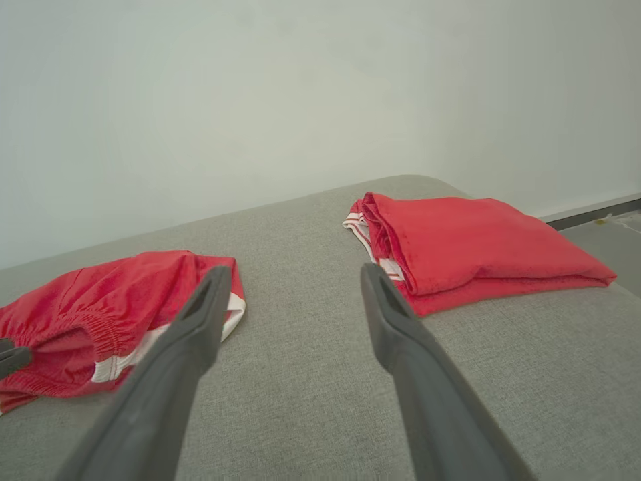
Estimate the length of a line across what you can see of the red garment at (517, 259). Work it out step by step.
Physical span: about 20.9 cm
Endpoints: (370, 253), (601, 263)
Apparent span = sqrt((601 - 370)^2 + (263 - 253)^2) = 231 px
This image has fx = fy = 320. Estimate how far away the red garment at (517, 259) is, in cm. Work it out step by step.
Depth = focal length * physical span / apparent span = 320 * 20.9 / 231 = 29.0 cm
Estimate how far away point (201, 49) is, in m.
0.545
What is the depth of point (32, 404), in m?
0.250
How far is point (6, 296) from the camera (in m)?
0.378
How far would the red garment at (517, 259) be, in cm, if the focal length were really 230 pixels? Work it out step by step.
Depth = focal length * physical span / apparent span = 230 * 20.9 / 231 = 20.8 cm
